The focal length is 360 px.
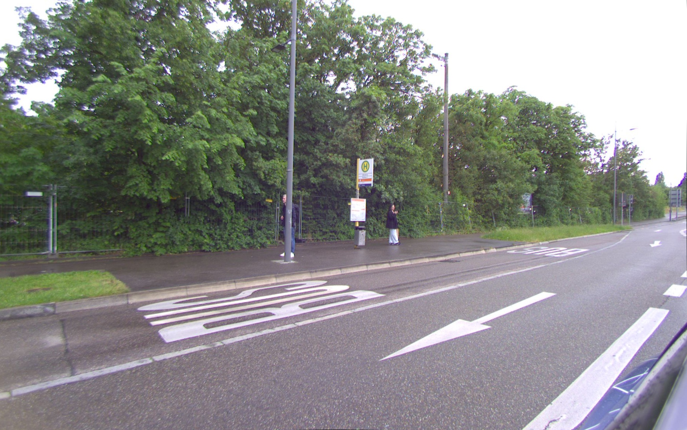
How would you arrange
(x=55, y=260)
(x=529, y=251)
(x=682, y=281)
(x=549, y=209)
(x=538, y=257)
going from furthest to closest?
(x=549, y=209)
(x=529, y=251)
(x=538, y=257)
(x=55, y=260)
(x=682, y=281)

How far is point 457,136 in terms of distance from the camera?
25.9 meters

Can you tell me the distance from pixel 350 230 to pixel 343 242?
53.8 inches

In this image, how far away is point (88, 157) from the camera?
9.04 meters

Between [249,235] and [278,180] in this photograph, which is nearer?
[278,180]

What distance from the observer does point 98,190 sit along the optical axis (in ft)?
32.2

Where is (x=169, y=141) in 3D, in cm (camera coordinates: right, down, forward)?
(-462, -181, 970)

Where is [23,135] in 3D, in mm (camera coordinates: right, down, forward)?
(-9615, -2197, 10836)

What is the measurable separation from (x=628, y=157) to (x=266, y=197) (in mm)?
54868

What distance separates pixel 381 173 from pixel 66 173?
40.1 ft

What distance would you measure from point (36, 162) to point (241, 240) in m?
6.52

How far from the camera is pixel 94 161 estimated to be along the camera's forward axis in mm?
9231

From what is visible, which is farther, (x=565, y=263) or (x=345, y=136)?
(x=345, y=136)

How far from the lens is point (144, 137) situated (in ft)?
28.7

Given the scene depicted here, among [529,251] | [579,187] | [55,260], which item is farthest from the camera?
[579,187]

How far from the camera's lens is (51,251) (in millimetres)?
9614

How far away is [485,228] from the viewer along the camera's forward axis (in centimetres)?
2464

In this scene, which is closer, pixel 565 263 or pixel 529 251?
pixel 565 263

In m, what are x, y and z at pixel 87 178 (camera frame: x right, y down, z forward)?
(-6.92, -0.85, 9.80)

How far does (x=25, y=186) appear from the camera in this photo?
34.1 feet

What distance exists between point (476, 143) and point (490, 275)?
1870 centimetres

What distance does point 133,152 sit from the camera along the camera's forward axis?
470 inches

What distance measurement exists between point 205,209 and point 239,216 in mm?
1189
